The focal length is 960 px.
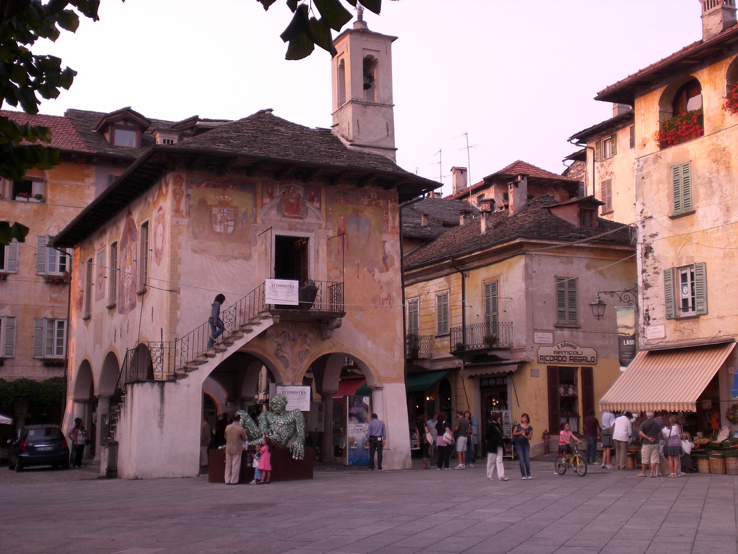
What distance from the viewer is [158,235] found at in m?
26.2

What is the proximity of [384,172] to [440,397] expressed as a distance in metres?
12.7

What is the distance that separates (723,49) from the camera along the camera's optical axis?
2498 centimetres

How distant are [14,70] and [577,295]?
27.6 m

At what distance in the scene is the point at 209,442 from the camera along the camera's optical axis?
2700cm

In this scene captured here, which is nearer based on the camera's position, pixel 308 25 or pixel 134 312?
pixel 308 25

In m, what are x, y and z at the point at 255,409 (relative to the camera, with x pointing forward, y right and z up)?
(31.84, -3.74, -4.37)

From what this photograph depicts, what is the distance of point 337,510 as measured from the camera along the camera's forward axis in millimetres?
14523

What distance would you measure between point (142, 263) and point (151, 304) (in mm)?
1919

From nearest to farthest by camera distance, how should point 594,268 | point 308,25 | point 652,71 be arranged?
point 308,25 < point 652,71 < point 594,268

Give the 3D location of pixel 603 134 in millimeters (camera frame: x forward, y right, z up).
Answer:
(44625, 10873, 6604)

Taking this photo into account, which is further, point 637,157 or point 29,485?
point 637,157

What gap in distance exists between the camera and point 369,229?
27.6 metres

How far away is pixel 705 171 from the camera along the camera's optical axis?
2548 cm

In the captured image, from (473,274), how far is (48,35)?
93.9 ft

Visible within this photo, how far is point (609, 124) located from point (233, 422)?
2808 cm

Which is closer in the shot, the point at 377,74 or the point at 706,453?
the point at 706,453

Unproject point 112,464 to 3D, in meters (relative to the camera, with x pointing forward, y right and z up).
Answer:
(24.59, -6.54, -4.79)

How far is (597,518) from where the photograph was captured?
12992 mm

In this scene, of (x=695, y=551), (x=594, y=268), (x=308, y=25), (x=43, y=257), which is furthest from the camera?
(x=43, y=257)

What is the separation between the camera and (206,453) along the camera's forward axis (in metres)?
27.5

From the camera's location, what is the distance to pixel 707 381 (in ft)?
78.4

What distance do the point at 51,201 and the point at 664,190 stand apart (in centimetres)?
2521
